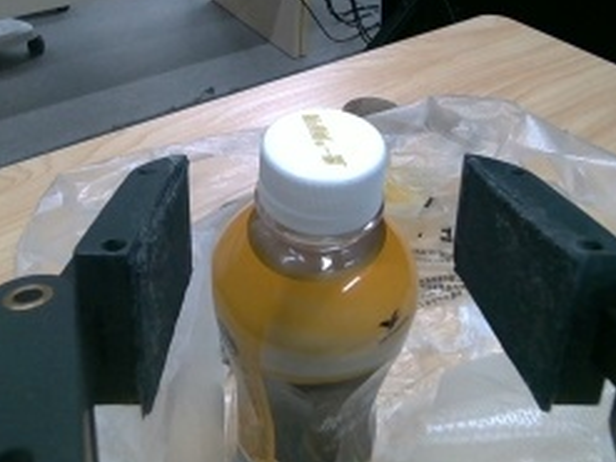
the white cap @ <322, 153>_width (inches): 1.1
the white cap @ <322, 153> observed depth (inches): 4.8
